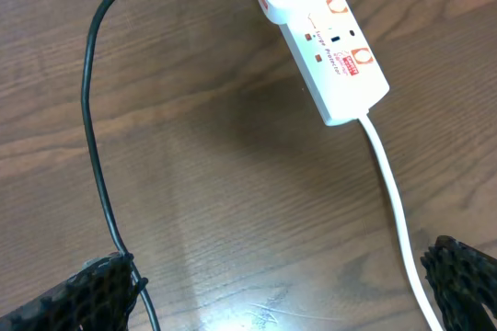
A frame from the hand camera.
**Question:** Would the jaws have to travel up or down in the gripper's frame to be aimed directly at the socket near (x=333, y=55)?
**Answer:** up

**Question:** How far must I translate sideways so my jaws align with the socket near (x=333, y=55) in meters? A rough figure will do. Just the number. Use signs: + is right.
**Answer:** 0.05

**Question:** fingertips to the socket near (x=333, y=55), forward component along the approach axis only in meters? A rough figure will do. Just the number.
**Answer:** 0.21

